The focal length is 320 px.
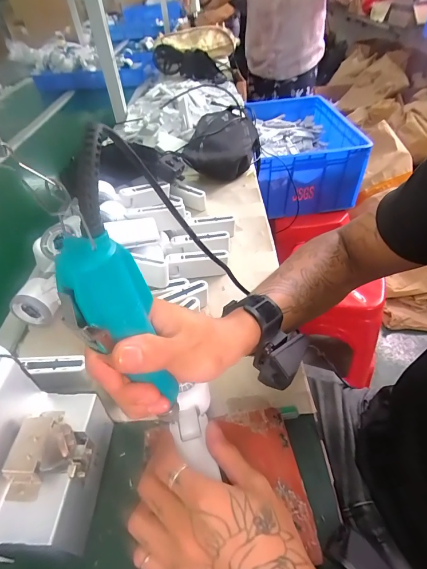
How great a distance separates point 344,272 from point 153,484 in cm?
29.5

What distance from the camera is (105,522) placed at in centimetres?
31.3

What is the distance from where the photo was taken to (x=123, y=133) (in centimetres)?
91.4

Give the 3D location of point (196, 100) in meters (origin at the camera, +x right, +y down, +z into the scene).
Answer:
(-0.058, -0.615, 1.078)

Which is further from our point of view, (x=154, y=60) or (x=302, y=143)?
(x=154, y=60)

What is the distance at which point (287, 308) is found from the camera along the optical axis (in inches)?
13.22

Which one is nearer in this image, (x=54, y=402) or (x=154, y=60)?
(x=54, y=402)

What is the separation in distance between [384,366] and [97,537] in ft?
3.661

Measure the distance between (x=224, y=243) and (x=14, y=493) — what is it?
0.420 meters

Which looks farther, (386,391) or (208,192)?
(208,192)

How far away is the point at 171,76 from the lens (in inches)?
63.14

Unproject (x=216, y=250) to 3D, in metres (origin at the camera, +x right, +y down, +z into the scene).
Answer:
(0.005, -0.056, 0.531)

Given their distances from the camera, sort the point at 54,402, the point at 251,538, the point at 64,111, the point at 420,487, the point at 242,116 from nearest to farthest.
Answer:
1. the point at 251,538
2. the point at 54,402
3. the point at 420,487
4. the point at 242,116
5. the point at 64,111

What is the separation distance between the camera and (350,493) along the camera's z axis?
435mm

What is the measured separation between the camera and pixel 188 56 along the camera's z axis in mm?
1376

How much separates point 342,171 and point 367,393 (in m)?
0.774

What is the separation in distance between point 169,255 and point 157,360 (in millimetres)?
335

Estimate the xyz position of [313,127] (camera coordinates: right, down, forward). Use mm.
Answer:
(400, -625, 1282)

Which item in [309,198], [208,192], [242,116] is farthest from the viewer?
[309,198]

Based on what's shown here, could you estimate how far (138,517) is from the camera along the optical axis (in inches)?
9.86

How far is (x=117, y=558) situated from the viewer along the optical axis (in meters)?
0.297

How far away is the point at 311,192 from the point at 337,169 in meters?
0.104

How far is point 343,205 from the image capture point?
1.108m
